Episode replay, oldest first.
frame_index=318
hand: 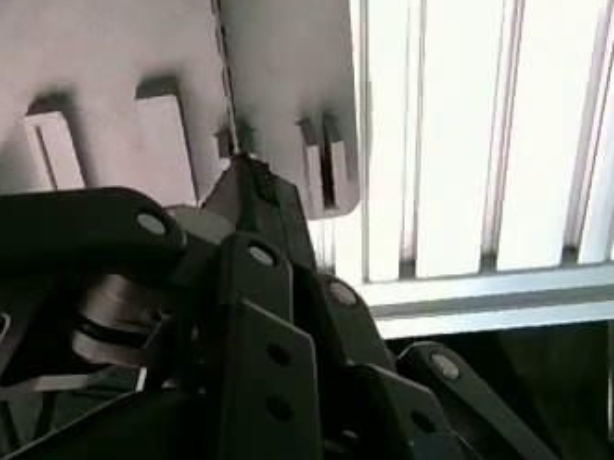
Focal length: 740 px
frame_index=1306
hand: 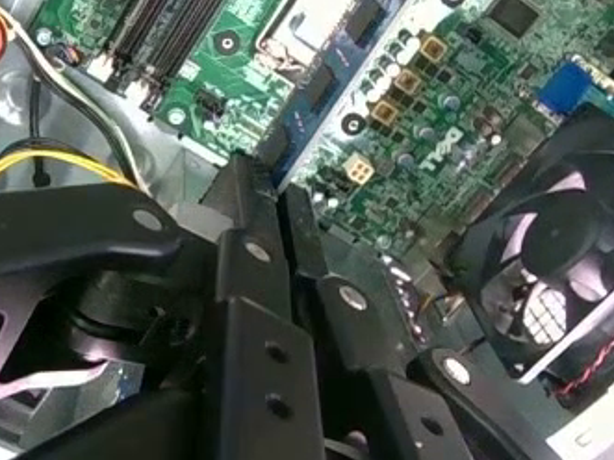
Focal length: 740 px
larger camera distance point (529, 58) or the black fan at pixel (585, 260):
Point (529, 58).
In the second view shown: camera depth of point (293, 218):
147 millimeters.
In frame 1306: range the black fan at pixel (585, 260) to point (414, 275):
119 millimeters.
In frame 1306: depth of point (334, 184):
389 millimeters.
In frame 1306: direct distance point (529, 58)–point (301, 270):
278 millimeters.
